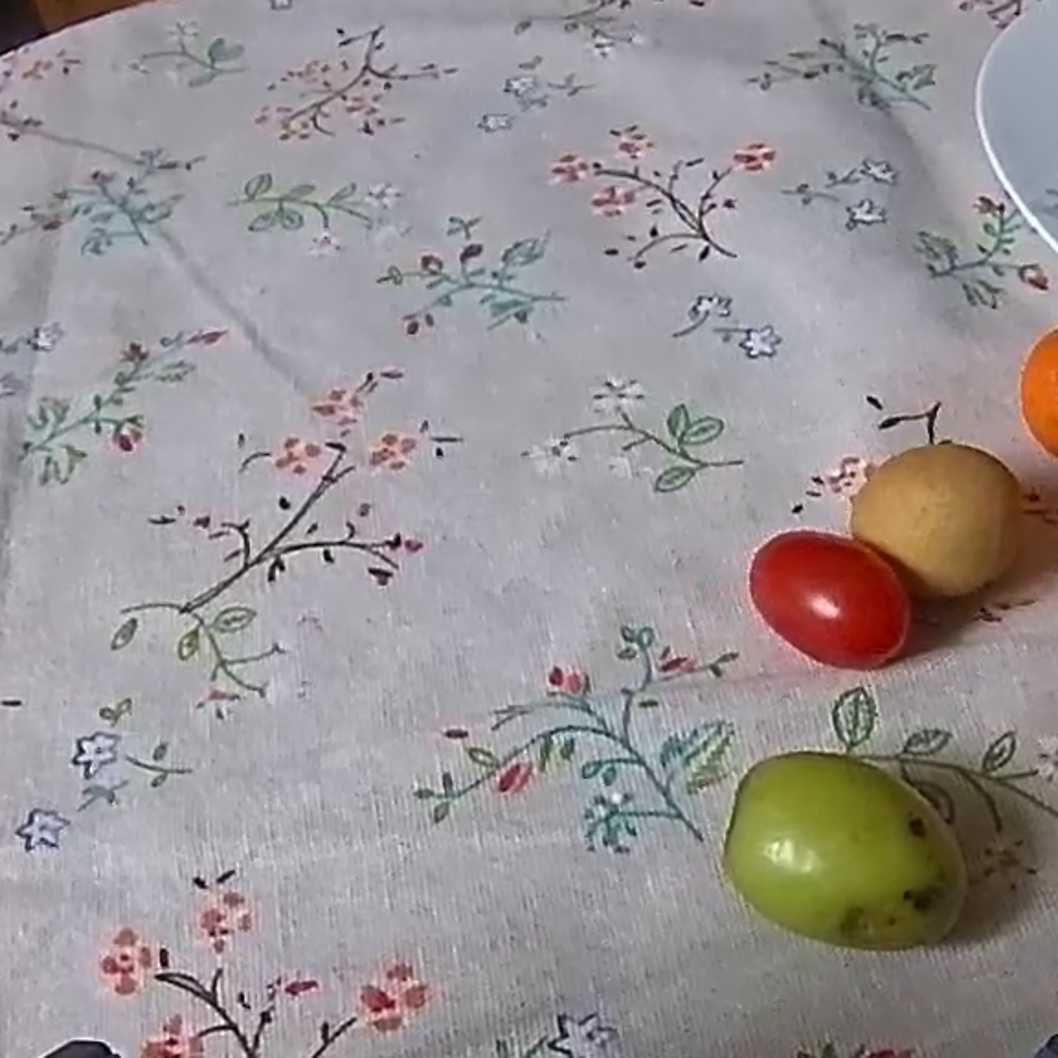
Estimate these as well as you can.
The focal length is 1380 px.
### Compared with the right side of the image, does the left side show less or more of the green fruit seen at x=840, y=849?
Less

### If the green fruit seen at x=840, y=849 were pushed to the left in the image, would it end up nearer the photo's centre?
Yes

